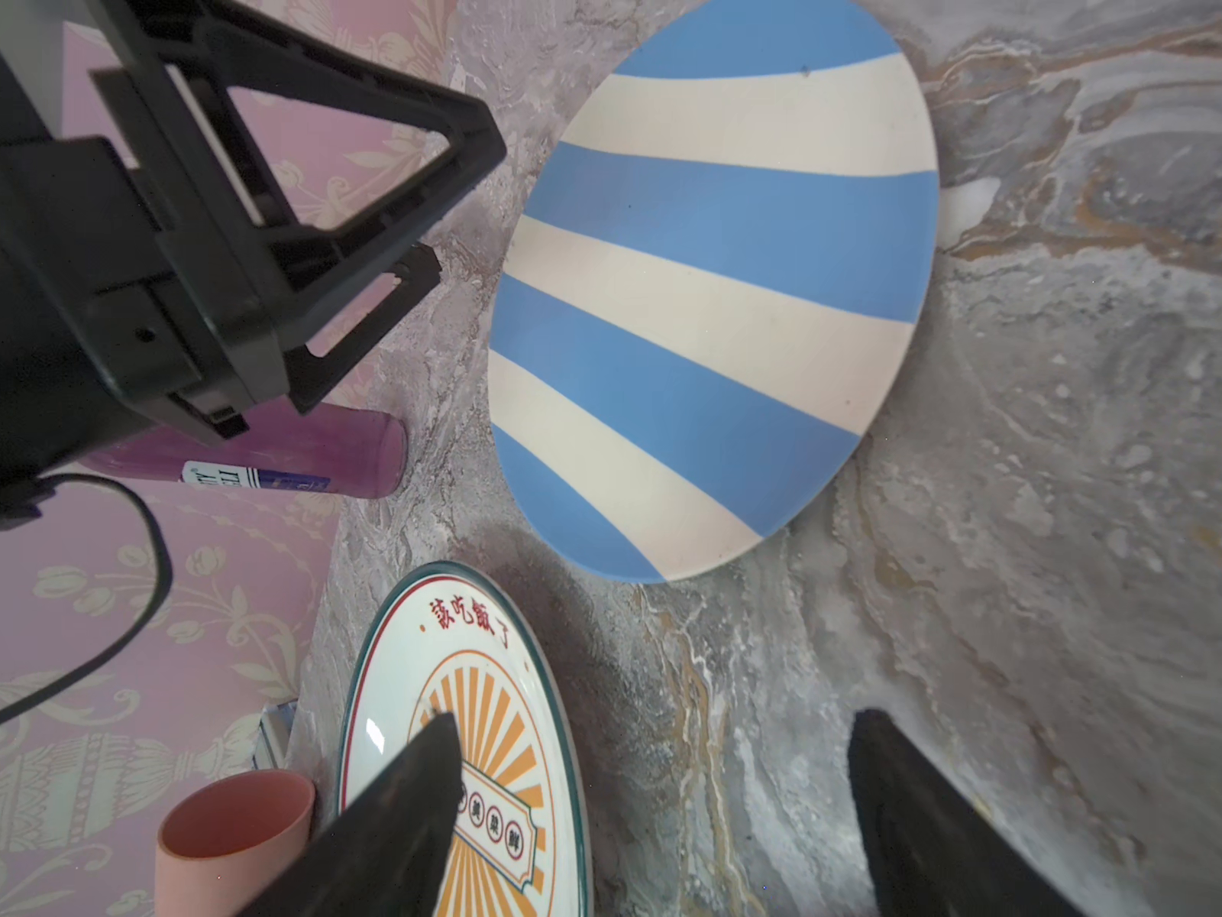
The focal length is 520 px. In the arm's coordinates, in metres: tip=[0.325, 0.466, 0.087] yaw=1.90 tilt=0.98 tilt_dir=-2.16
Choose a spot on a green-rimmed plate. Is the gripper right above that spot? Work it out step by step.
Green-rimmed plate: pixel (452, 654)
Going straight down, the gripper lands at: (811, 689)
Error right in the picture ≈ -0.184 m
Error up in the picture ≈ -0.003 m
Picture right, in the arm's axes = (cos(yaw), sin(yaw)) = (cos(1.90), sin(1.90)) = (-0.323, 0.946)
Picture up, in the arm's axes = (-sin(yaw), cos(yaw)) = (-0.946, -0.323)
Move = error right * picture right + error up * picture up = -0.184 * (-0.323, 0.946) + (-0.003) * (-0.946, -0.323) = (0.062, -0.173) m
New position = tip + move = (0.325, 0.466) + (0.062, -0.173) = (0.387, 0.293) m
Length of the move = sqrt(0.062^2 + (-0.173)^2) = 0.184 m
Lined up (within 0.02 m)? 0.184 >= 0.02, so no
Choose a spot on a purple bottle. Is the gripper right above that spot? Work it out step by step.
Purple bottle: pixel (335, 450)
Going straight down, the gripper lands at: (811, 689)
Error right in the picture ≈ -0.269 m
Error up in the picture ≈ 0.101 m
Picture right, in the arm's axes = (cos(yaw), sin(yaw)) = (cos(1.90), sin(1.90)) = (-0.323, 0.946)
Picture up, in the arm's axes = (-sin(yaw), cos(yaw)) = (-0.946, -0.323)
Move = error right * picture right + error up * picture up = -0.269 * (-0.323, 0.946) + 0.101 * (-0.946, -0.323) = (-0.009, -0.287) m
New position = tip + move = (0.325, 0.466) + (-0.009, -0.287) = (0.316, 0.179) m
Length of the move = sqrt((-0.009)^2 + (-0.287)^2) = 0.287 m
Lined up (within 0.02 m)? 0.287 >= 0.02, so no
